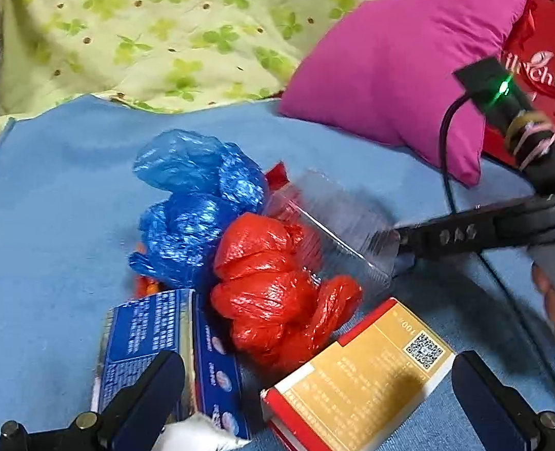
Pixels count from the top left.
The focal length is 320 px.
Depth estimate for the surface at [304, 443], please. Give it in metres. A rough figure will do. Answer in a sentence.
In this image, the depth of the surface at [304, 443] is roughly 0.10 m.
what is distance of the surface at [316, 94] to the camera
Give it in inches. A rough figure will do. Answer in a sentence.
Seen from the camera, the surface at [316, 94] lies at a depth of 19 in.
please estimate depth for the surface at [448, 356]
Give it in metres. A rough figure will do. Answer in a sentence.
The range from the camera to the surface at [448, 356] is 0.12 m.
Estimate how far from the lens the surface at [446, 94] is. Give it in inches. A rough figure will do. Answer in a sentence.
The estimated depth of the surface at [446, 94] from the camera is 14 in.
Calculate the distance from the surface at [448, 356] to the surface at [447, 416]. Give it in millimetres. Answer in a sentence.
The surface at [447, 416] lies at a distance from the surface at [448, 356] of about 52 mm.
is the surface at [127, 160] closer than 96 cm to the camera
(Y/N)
Y
